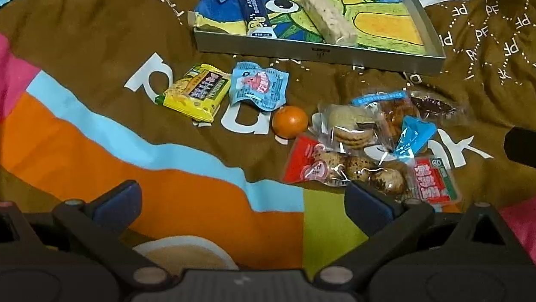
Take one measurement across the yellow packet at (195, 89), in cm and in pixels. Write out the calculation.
Real span ~ 5.2 cm
Edge pixels: (177, 80), (221, 102)
Apparent span = sqrt((221 - 177)**2 + (102 - 80)**2) = 49 px
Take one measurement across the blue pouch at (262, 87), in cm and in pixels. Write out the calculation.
Real span ~ 6.3 cm
Edge pixels: (230, 81), (285, 92)
Apparent span = sqrt((285 - 230)**2 + (92 - 81)**2) = 56 px
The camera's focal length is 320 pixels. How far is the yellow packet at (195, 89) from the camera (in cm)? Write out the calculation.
Depth = focal length * real span / apparent span = 320 * 5.2 / 49 = 34.0 cm
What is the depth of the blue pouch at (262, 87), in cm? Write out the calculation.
Depth = focal length * real span / apparent span = 320 * 6.3 / 56 = 36.0 cm
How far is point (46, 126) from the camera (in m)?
0.22
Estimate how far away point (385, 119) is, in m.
0.31
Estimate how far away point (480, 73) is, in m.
0.39
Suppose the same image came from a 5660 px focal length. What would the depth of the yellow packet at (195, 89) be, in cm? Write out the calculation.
Depth = focal length * real span / apparent span = 5660 * 5.2 / 49 = 600.7 cm
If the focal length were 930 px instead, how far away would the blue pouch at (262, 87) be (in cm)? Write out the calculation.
Depth = focal length * real span / apparent span = 930 * 6.3 / 56 = 104.6 cm
